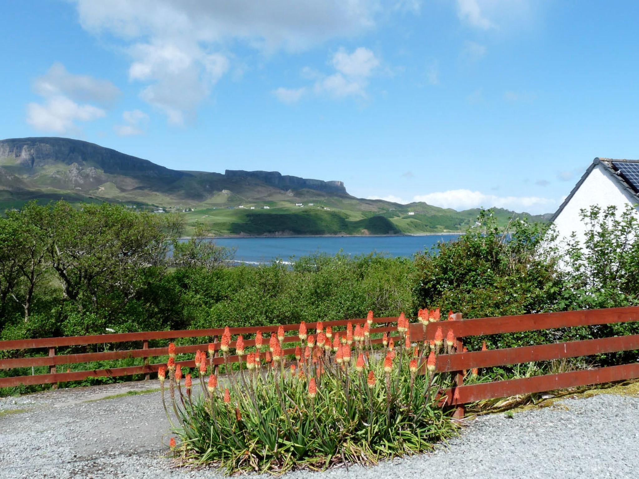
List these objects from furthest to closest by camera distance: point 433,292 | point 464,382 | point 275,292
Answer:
point 275,292, point 433,292, point 464,382

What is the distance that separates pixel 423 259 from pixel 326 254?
26331mm

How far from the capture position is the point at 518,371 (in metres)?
7.15

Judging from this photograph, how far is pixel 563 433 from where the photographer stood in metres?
5.18

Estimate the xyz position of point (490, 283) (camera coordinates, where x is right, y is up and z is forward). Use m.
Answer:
(3.41, -0.88, 9.38)

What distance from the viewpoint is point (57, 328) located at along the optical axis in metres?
21.1

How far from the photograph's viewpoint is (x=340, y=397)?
5.12m

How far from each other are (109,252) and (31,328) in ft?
15.8

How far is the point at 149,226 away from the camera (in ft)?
88.3

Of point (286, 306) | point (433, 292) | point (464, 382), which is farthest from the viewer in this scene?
point (286, 306)

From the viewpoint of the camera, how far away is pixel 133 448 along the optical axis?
223 inches

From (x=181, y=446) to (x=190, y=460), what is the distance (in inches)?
15.1

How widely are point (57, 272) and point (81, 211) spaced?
3.12 metres

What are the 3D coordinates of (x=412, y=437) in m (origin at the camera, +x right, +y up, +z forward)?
(0.97, -2.08, 4.95)

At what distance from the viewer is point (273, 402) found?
507 centimetres

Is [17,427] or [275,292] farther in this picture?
[275,292]

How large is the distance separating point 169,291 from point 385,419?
24.7 metres

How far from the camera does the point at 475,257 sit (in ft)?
32.6

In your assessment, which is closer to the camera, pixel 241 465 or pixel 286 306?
pixel 241 465

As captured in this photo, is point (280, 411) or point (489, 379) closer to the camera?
point (280, 411)

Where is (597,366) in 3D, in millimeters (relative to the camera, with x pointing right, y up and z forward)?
(4735, -2157, 8023)

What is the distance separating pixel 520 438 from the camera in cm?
505

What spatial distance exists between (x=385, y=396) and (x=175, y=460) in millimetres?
2345
